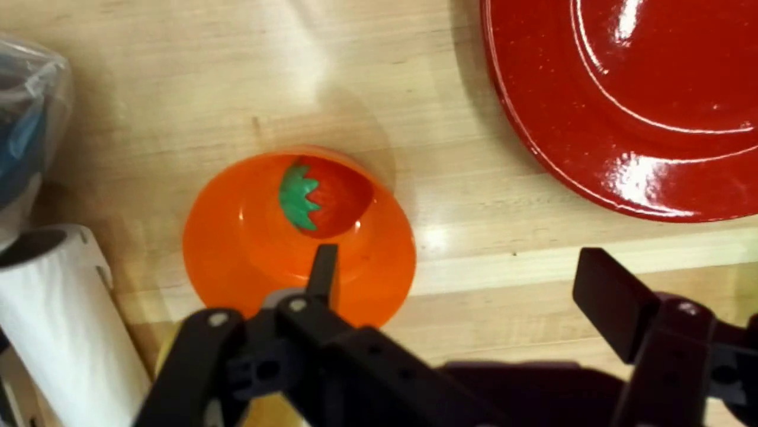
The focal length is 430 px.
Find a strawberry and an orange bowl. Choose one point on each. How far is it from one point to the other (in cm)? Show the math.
Strawberry: pixel (333, 198), depth ≈ 24.6 cm
Orange bowl: pixel (236, 219), depth ≈ 24.8 cm
Offset in the image plane ≈ 5.7 cm
Depth offset = 24.8 − 24.6 = 0.2 cm
Total distance = √(offset in the image plane² + depth offset²) = √(5.7² + 0.2²) = 5.7 cm
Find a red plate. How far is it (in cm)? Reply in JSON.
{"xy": [533, 134], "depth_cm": 21.6}
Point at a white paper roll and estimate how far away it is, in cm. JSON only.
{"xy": [74, 332], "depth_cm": 24.4}
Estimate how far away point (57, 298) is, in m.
0.234
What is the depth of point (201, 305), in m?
0.292
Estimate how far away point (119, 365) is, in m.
0.266
